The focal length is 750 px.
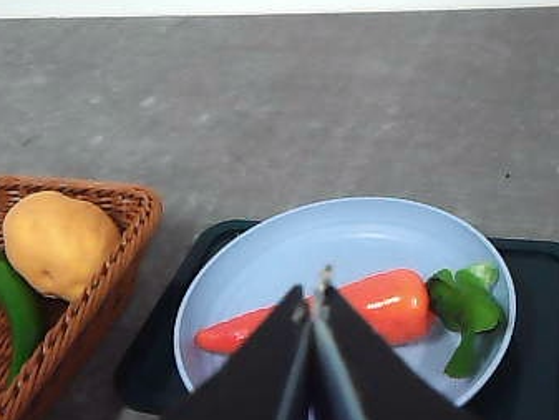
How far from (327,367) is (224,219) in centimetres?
45.9

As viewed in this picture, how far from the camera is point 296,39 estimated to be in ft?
2.54

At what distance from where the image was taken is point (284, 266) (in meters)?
0.49

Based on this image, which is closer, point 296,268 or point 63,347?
point 63,347

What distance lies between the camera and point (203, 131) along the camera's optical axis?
0.67 m

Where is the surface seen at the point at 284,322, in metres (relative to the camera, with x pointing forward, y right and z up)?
(0.112, 0.001, -0.017)

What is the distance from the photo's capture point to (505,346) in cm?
38.4

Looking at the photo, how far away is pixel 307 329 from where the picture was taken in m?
0.11

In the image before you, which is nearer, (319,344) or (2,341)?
(319,344)

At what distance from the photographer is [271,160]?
61.3cm

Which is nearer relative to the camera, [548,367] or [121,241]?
[548,367]

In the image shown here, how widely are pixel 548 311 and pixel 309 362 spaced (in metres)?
0.35

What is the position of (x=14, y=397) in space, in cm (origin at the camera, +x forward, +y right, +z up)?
(38.4, -13.1, -9.2)

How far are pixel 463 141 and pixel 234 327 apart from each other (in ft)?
0.83

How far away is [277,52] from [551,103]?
0.29 m

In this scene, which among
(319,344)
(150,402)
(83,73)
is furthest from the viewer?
(83,73)

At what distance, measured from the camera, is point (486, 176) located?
1.773ft

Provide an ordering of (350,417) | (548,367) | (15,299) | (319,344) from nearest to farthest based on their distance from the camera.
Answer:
(350,417) < (319,344) < (548,367) < (15,299)

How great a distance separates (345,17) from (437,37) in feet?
0.39

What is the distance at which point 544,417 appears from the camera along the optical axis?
1.242 ft

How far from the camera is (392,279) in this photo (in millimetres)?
415

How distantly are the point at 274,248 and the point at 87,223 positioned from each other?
120mm

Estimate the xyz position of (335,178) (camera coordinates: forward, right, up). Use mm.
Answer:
(575, 44, 24)
